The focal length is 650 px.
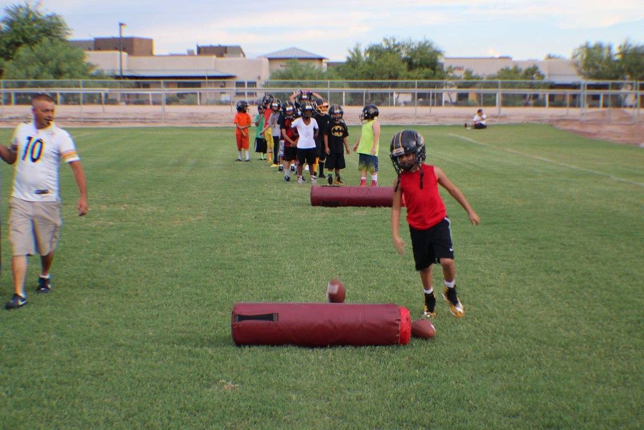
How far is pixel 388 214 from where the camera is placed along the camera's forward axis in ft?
37.7

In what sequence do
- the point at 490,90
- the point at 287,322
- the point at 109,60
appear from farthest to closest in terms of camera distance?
the point at 109,60 → the point at 490,90 → the point at 287,322

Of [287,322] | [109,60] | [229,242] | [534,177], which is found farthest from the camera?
[109,60]

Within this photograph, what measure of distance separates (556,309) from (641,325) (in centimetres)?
76

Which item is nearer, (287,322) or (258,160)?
(287,322)

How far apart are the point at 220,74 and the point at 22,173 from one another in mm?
58456

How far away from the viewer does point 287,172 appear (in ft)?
51.4

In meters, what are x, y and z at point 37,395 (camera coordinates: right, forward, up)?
(-1.97, 4.48, -1.25)

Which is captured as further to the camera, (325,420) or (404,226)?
(404,226)

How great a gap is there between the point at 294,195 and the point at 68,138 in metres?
7.27

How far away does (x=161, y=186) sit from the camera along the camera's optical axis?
15.0m

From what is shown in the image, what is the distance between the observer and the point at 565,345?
17.7 feet

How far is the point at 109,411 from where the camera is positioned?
4.27 meters

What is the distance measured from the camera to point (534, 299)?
21.9 ft

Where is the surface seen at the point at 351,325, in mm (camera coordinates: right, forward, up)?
(242, 5230, -890)

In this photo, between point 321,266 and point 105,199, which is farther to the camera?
point 105,199

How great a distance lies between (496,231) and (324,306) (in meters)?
5.41

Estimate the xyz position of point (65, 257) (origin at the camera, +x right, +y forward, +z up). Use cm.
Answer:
(-336, 846, -56)

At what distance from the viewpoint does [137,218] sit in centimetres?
1120

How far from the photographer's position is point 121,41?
204 ft

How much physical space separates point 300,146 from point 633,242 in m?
7.20

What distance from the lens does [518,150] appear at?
2441 centimetres

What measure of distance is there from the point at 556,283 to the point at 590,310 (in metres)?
0.95
